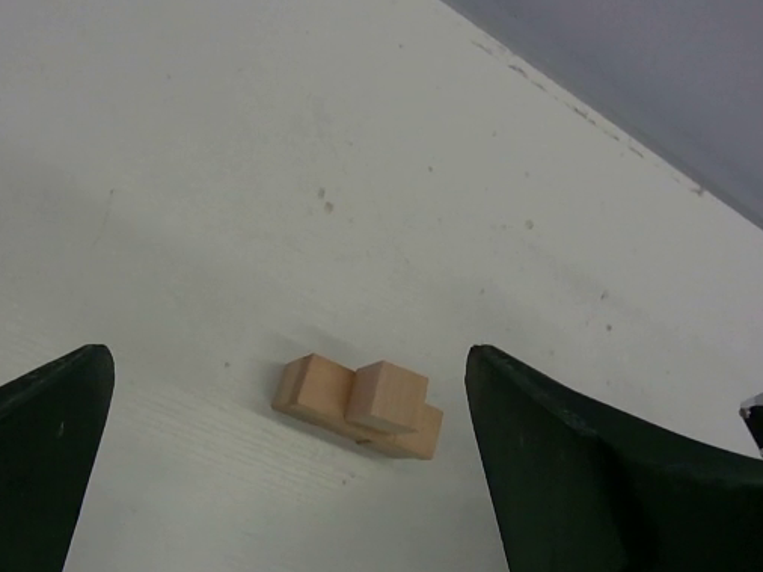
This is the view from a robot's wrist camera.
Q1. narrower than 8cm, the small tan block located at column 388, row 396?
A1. Yes

